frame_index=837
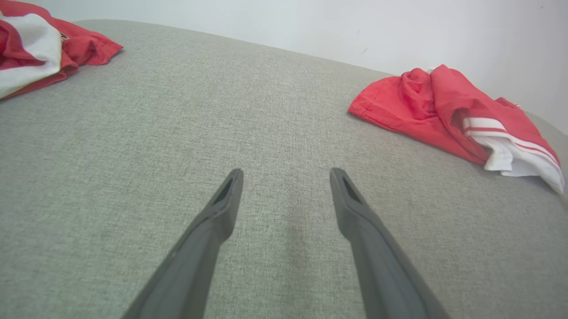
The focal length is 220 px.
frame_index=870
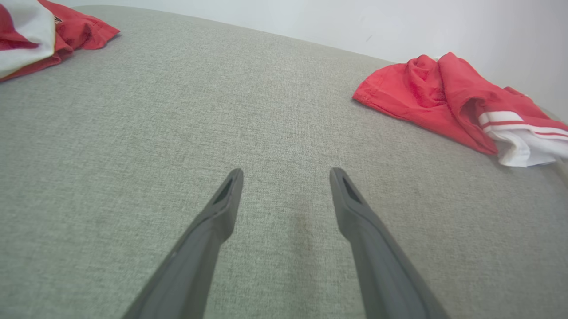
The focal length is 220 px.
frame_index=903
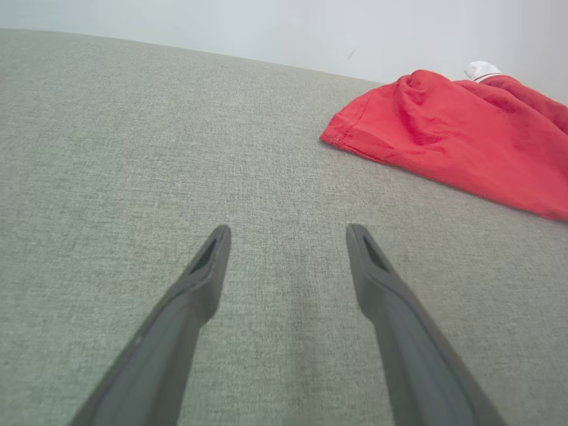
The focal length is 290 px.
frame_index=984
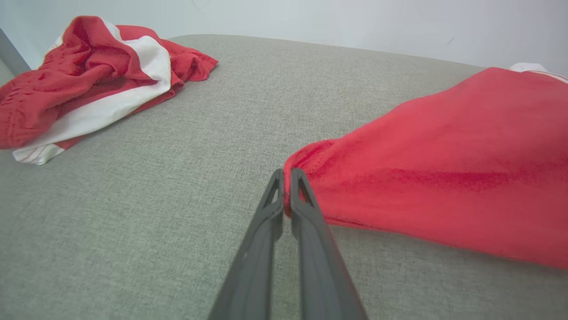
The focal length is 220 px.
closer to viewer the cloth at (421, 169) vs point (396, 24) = The cloth at (421, 169).
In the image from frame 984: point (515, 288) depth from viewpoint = 117 millimetres.
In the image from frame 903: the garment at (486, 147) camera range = 272 millimetres.
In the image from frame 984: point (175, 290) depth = 119 millimetres.
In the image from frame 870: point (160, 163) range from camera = 147 millimetres.
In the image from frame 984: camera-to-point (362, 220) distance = 132 millimetres.
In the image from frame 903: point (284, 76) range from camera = 331 millimetres.
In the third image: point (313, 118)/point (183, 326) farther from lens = Point (313, 118).
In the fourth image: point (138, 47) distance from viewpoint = 193 millimetres.
